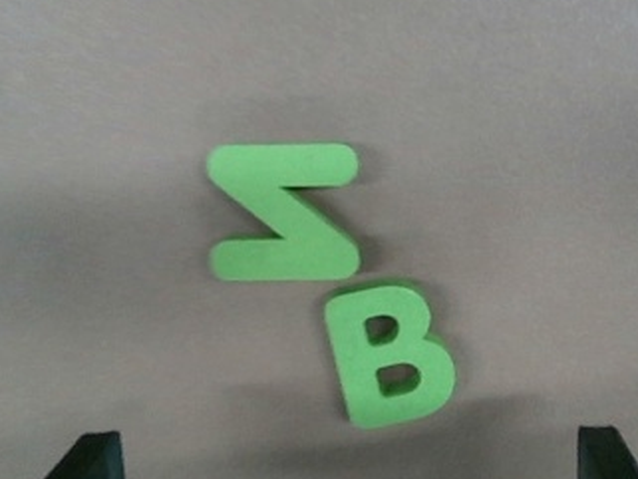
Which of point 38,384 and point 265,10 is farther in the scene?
point 38,384

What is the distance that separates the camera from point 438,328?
0.178 m

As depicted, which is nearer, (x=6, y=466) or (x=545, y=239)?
(x=545, y=239)

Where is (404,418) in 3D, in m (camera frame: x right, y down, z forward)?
(0.019, 0.040, 0.175)

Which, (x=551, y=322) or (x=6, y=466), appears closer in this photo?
(x=551, y=322)

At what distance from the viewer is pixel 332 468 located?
0.614 feet

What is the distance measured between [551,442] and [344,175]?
0.080m

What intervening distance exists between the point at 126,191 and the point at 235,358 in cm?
4.6

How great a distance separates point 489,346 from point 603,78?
0.217 feet

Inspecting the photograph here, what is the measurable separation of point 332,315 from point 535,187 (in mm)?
53

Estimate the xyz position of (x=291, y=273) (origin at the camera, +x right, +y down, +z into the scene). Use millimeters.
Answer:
(-6, 7, 171)

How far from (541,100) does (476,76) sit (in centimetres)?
1.6

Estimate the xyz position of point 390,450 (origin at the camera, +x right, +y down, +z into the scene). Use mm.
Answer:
(17, 49, 185)

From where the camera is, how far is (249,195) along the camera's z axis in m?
0.168

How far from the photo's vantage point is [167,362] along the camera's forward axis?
0.186 metres

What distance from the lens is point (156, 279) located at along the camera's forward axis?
0.597 ft

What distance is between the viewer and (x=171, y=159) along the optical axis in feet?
0.577

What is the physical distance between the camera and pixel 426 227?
0.173m

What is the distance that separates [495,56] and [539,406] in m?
0.082

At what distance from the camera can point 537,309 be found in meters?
0.174

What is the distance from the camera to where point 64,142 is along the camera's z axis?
17.8 cm
